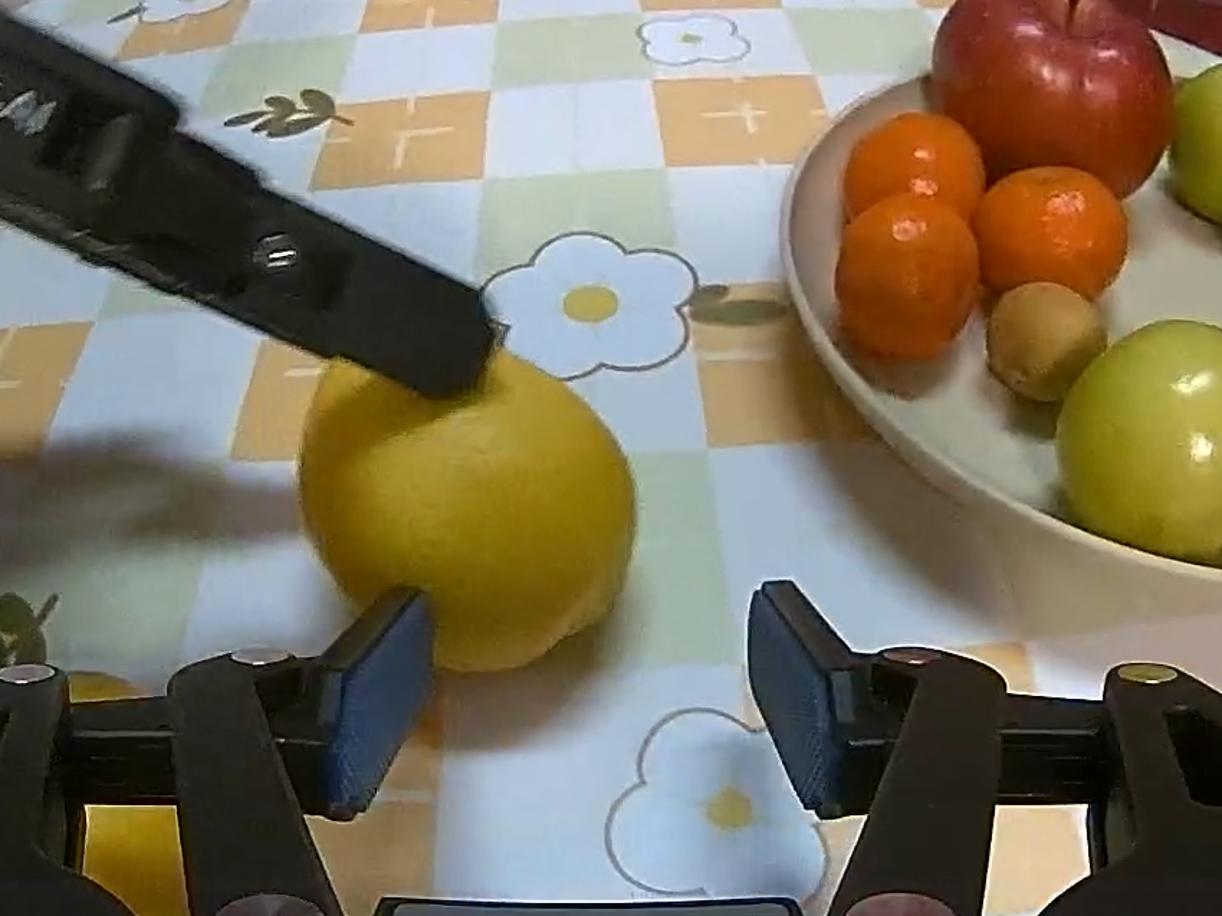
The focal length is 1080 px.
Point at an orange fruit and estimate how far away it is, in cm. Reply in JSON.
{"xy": [904, 262], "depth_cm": 22.2}
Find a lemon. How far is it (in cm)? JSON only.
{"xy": [496, 502], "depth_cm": 16.3}
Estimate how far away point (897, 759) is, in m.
0.08
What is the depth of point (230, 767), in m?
0.08
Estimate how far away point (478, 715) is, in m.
0.19
